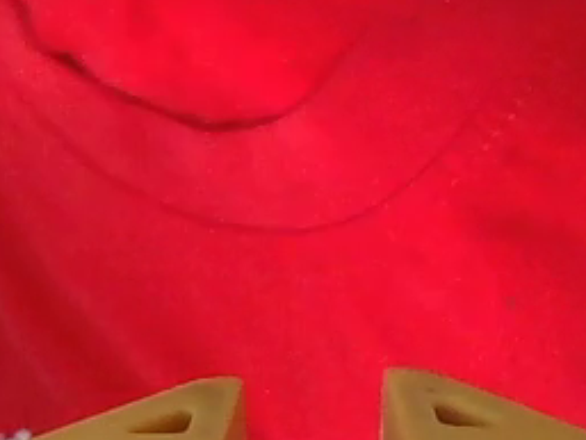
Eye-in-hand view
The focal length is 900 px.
> How much greater is the camera distance to the surface at (117, 124) than to the surface at (502, 295) (cm)? Number only.
5.0
> How much greater is the camera distance to the surface at (263, 436) than to the surface at (313, 245) (cm)? Number only.
2.7
> Where along the depth axis is the surface at (220, 272), counting from the camera (cm)? Number only.
18.3
> Next, the distance between the surface at (37, 117) and the surface at (220, 272). (Unit: cm) Number only.
6.2
> Under 30 centimeters from the camera, the surface at (37, 117)? (yes/no)
Yes.
